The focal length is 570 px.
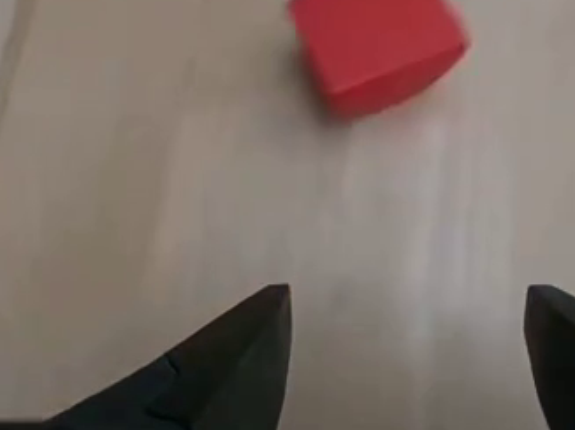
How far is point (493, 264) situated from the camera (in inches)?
5.63

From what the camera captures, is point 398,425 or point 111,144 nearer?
point 398,425

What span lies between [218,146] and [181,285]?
3.8 cm

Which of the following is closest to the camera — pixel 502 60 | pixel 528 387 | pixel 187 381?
pixel 187 381

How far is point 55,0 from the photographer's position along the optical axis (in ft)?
0.560

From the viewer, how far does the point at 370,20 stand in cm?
13.9

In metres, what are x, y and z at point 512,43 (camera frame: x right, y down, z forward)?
(0.065, -0.050, 0.157)

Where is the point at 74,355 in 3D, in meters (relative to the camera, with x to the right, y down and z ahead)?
(-0.052, 0.034, 0.147)

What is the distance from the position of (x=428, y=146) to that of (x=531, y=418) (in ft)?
0.243

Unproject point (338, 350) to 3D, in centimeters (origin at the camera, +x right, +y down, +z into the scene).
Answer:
(1.3, 3.4, 14.2)

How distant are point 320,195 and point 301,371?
1.77 inches

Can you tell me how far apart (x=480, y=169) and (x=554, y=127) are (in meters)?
0.025

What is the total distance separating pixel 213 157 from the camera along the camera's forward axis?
0.512 ft

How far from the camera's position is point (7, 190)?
0.158 meters

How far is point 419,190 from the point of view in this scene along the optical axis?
149mm

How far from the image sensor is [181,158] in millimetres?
156

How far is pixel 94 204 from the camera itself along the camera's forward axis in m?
0.155

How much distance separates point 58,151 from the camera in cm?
16.0

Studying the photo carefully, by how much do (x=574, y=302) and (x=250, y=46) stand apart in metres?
0.112

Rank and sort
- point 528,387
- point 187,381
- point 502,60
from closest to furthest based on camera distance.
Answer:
point 187,381 < point 528,387 < point 502,60

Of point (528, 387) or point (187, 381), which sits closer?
point (187, 381)

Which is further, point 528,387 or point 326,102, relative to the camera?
point 326,102
